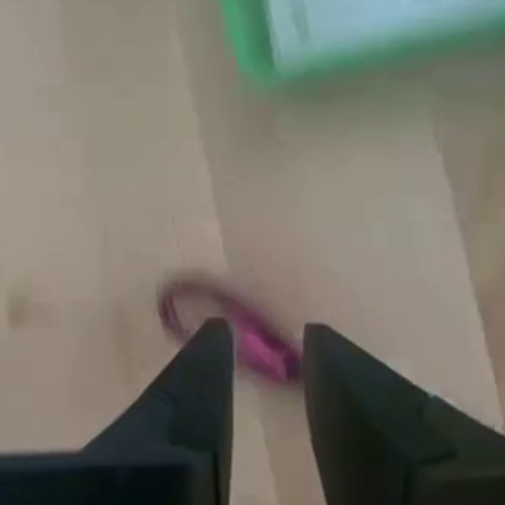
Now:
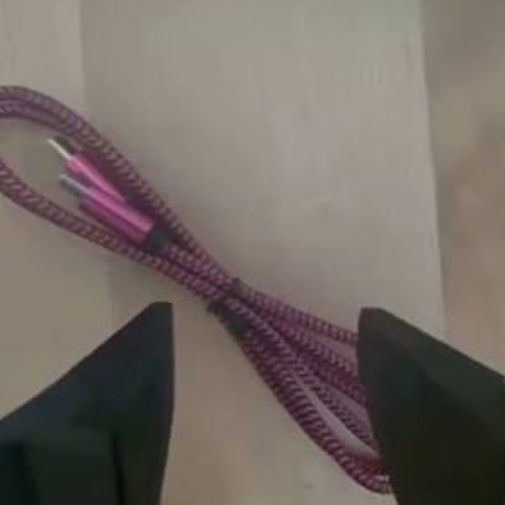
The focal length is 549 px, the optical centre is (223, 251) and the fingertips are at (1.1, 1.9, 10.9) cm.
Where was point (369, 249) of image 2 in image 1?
[438, 362]
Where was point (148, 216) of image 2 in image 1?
[281, 349]
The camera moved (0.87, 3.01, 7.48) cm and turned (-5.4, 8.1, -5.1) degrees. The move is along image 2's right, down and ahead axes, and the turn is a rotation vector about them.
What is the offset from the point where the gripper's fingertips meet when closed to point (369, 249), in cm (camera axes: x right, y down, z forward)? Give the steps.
In image 1: (438, 362)
Lens distortion: small
Corrected for the turn = (438, 362) rotated by (5.4, -8.1, 5.1) degrees = (342, 320)
Parallax in y = 320 - 249 = 71 px
Pixels from centre = 320 - 251 = 69 px
Depth = (focal length * move down - pixels from centre * move ahead) / parallax = (549 * 3.01 - 69 * 7.48) / 71 = (1652.49 - 516.12) / 71 = 1136.37 / 71 = 16.0 cm
Right of the camera = (x - centre x) * depth / focal length = (369 - 223) * 16.0 / 549 = 4.3 cm
Down from the camera = (y - centre y) * depth / focal length = (249 - 251) * 16.0 / 549 = -0.1 cm
Offset = (right, down, depth) - fingertips = (4.3, -0.1, 16.0) - (1.1, 1.9, 10.9) = (3.2, -2.0, 5.1) cm
Would the fingertips close on that exact spot? no
